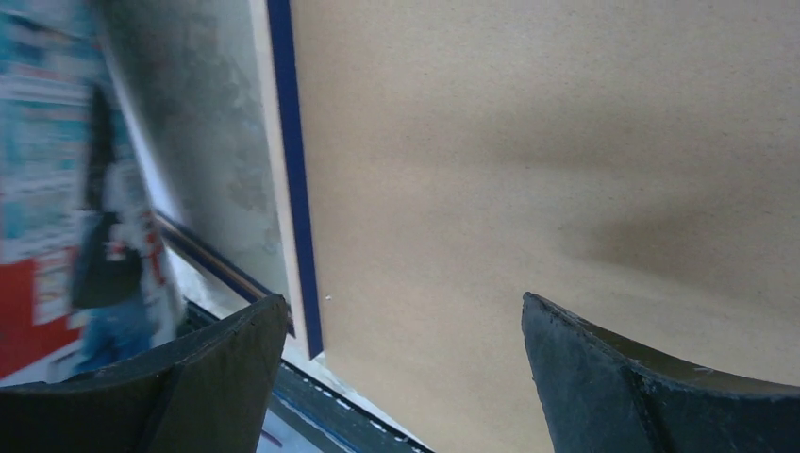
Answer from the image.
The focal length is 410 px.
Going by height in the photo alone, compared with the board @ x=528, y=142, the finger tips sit lower.
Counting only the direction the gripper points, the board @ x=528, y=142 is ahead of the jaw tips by 0.053 m.
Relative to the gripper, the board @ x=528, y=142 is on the right.
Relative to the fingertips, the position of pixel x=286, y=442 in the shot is lower.
